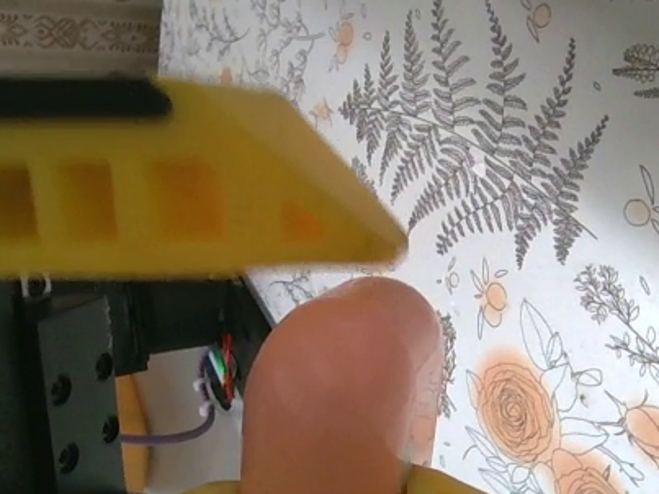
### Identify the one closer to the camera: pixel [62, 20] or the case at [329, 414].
the case at [329, 414]

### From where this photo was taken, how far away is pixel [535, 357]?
230 millimeters

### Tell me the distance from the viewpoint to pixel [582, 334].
211 millimeters

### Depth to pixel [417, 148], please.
278 millimeters

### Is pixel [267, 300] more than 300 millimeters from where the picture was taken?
yes

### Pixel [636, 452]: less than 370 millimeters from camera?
yes

